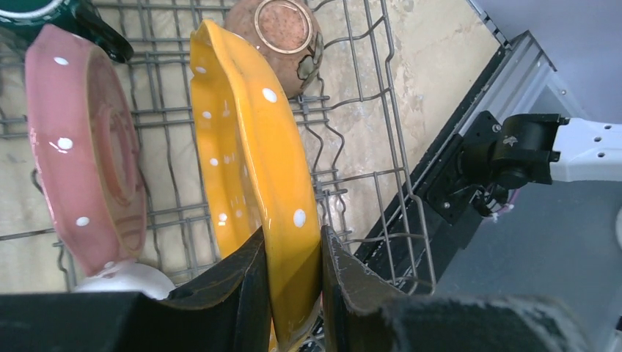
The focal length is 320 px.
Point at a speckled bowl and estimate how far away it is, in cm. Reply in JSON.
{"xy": [81, 126], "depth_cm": 18.3}
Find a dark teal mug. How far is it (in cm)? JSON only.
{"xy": [72, 15], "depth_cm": 26.9}
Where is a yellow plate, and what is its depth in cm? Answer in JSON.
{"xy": [251, 150], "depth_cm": 10.9}
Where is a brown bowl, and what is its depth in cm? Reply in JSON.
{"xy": [275, 23], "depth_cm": 34.7}
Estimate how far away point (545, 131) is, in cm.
37.6
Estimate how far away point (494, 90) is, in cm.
55.2
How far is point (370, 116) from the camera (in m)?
0.467
